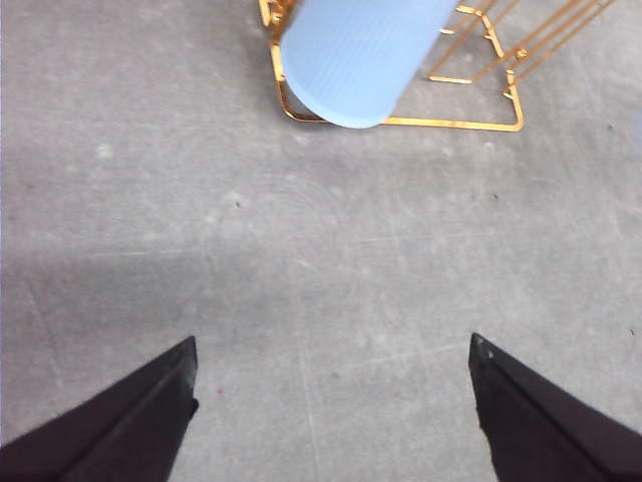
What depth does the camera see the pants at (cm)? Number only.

Not found

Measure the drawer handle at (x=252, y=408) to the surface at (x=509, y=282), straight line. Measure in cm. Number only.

No drawer handle in view

Point to the racked cup.

(x=357, y=55)

